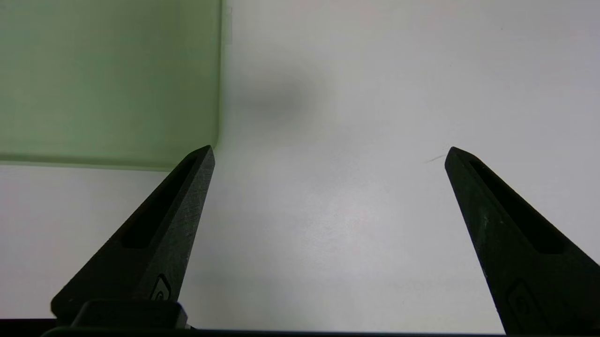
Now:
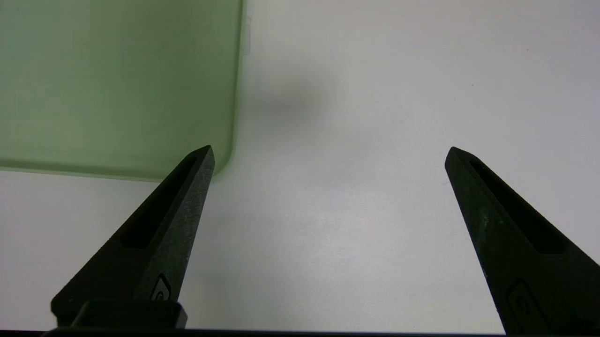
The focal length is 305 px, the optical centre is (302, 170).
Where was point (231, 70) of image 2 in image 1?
[215, 62]
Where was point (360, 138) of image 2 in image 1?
[351, 127]
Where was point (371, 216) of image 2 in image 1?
[366, 207]
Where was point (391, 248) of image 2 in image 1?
[388, 240]
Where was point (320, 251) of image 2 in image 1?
[315, 246]
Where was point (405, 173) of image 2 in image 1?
[399, 162]
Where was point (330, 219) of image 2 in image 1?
[323, 213]
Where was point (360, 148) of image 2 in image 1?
[351, 138]
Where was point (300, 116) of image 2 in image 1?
[288, 107]
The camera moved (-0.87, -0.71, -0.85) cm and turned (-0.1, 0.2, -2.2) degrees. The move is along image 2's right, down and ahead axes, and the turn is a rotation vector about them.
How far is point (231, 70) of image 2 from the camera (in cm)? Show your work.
Same point in image 1: (215, 62)
Lens distortion: small
Without the rotation = (215, 62) rotated by (0.1, -0.2, 2.2) degrees = (218, 58)
Parallax in x = 218 − 231 = -13 px
Pixels from centre = 218 − 302 = -84 px
Depth = (focal length × move right − pixels from centre × move ahead) / parallax = (305 × (-0.87) − (-84) × (-0.85)) / (-13) = (-265.35 − 71.4) / (-13) = -336.75 / (-13) = 25.9 cm
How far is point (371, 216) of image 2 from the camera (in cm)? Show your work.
Same point in image 1: (366, 207)
Lens distortion: small
Without the rotation = (366, 207) rotated by (0.1, -0.2, 2.2) degrees = (363, 209)
Parallax in x = 363 − 371 = -8 px, too small to triangulate
Estimated depth ≈ 27.4 cm
